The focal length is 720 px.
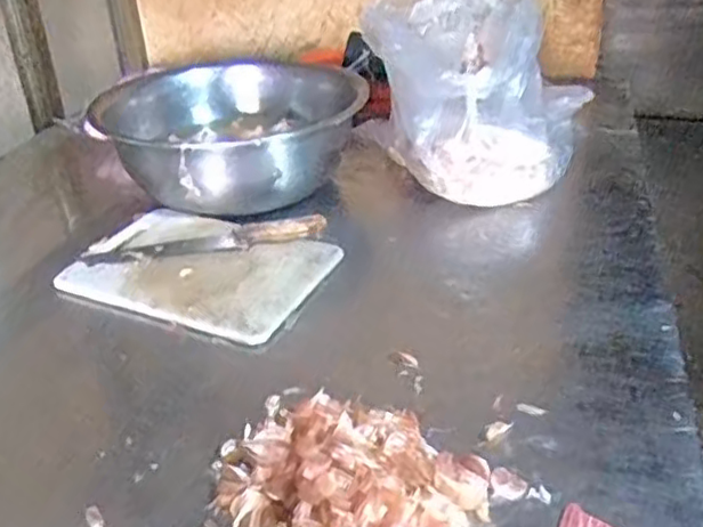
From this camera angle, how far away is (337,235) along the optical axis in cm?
105.7

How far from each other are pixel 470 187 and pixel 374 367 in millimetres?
398

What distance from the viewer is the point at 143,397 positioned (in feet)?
2.62

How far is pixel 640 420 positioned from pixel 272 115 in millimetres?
845

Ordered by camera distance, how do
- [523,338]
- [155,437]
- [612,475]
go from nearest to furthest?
[612,475]
[155,437]
[523,338]

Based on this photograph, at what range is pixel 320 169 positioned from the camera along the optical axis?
3.589 feet

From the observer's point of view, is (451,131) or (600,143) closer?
(451,131)

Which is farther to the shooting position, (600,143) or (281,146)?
(600,143)

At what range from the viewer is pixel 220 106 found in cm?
129.5

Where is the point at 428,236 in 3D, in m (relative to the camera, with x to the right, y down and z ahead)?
(0.114, -0.040, 1.067)

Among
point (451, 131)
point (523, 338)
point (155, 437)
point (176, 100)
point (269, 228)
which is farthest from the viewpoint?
point (176, 100)

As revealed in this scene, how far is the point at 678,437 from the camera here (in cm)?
71.4

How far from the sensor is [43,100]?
1580mm

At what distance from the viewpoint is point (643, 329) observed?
86.3 centimetres

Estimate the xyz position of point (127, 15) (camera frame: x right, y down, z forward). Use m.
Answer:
(-0.544, -0.602, 1.744)

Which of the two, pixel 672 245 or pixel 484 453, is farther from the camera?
pixel 672 245

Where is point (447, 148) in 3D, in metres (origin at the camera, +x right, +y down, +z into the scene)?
(0.148, -0.176, 1.106)

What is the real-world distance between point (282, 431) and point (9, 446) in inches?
11.90

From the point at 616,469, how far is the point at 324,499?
283 millimetres

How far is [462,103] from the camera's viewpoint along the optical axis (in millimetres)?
1097

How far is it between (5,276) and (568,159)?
0.93 m

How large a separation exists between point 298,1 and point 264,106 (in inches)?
19.58

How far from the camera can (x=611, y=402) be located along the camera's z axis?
0.75 metres
